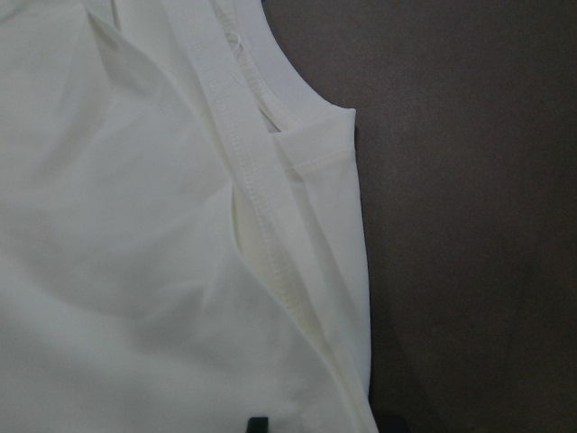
depth of pixel <446, 142>:
0.19 m
further back: pixel <392, 386> or pixel <233, 142>:
Pixel <233, 142>
est. distance pixel <392, 386> to pixel <72, 147>:
0.22 m
